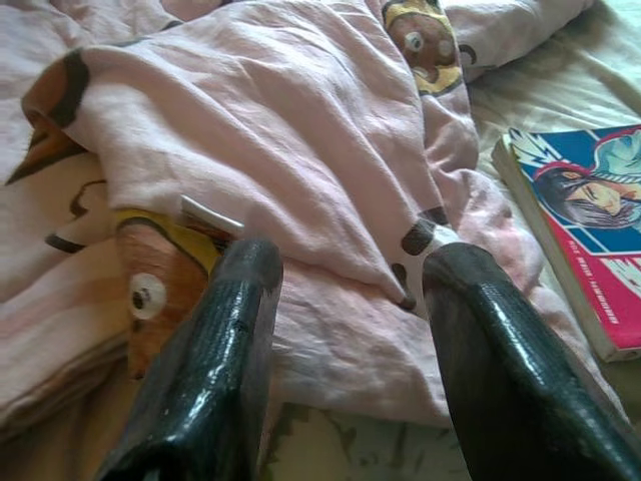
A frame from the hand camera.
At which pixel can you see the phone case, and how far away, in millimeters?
No phone case visible

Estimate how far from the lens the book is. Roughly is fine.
Roughly 221 mm

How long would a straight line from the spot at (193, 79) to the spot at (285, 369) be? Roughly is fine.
Roughly 120 mm

